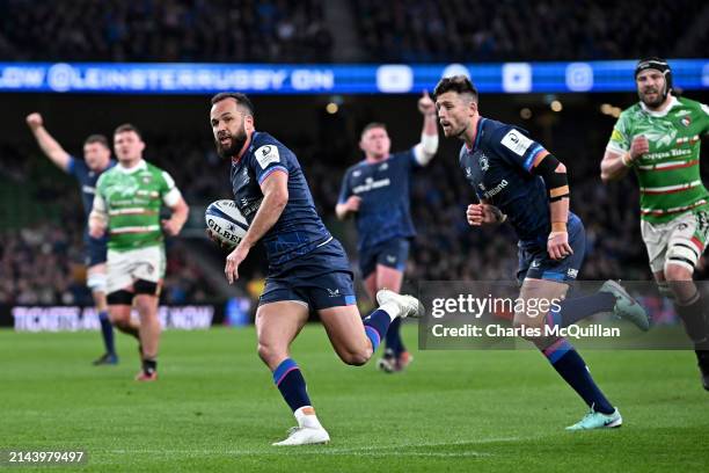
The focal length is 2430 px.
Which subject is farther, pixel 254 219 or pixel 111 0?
pixel 111 0

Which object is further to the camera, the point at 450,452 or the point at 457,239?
the point at 457,239

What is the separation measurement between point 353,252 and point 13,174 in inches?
402

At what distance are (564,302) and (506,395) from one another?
5299 mm

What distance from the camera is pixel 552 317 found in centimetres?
1677

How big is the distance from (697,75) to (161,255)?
37.4 m

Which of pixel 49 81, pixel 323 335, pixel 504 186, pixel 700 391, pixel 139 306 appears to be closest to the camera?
pixel 504 186

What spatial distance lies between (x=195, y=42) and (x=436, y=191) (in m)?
10.4

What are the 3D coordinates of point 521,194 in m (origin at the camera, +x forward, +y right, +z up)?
(16.97, 1.17, 0.30)

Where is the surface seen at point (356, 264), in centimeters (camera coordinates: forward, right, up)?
(6487, 5, -76)

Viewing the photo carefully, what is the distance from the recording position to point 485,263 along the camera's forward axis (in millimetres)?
66250

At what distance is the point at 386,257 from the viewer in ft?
93.5

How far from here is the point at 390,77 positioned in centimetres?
6334

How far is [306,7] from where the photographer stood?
70437mm

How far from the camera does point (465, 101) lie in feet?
54.6

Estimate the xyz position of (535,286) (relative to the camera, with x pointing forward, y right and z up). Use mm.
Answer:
(16969, 1268, -353)

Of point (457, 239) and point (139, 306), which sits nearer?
point (139, 306)

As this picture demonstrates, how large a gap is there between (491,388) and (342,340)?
8.07m

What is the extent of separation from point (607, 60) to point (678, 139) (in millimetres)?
45104

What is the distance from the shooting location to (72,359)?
33500mm

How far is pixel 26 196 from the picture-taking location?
68812 millimetres

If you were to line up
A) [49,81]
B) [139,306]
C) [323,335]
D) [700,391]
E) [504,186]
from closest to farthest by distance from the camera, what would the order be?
[504,186] < [700,391] < [139,306] < [323,335] < [49,81]

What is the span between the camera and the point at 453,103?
1662cm
